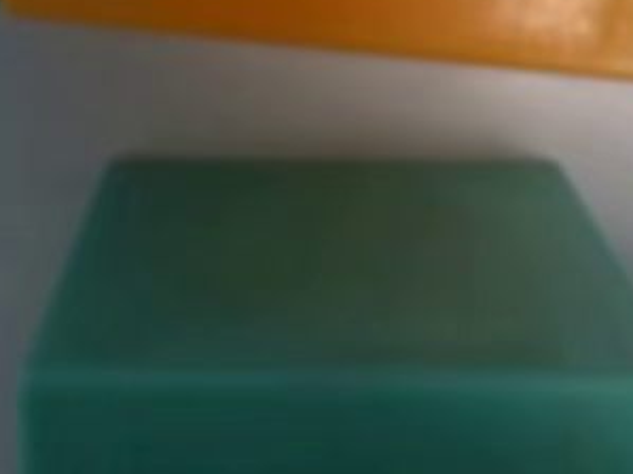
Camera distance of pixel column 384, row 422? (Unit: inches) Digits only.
3.0
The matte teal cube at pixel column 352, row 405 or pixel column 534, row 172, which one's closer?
matte teal cube at pixel column 352, row 405
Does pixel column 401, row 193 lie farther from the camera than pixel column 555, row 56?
Yes
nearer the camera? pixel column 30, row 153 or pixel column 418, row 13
pixel column 418, row 13
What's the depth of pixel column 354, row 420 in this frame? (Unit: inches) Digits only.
3.0
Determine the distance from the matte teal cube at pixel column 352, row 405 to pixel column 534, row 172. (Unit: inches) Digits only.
1.5
